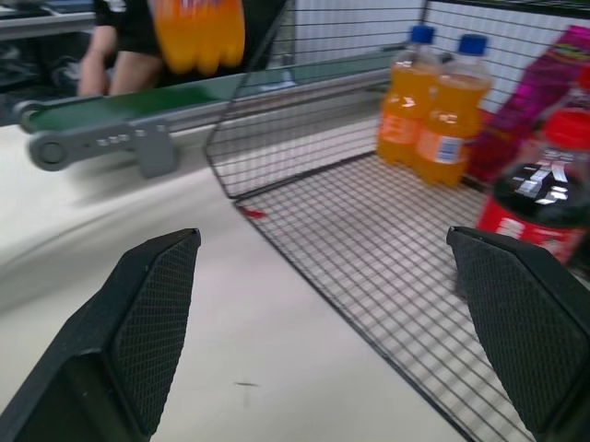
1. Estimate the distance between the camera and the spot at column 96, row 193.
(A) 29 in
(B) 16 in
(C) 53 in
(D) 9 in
B
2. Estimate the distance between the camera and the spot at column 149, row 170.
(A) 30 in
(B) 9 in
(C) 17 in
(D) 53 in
C
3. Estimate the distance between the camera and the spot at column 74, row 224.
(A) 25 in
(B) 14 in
B
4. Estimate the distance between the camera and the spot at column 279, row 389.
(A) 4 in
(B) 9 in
B
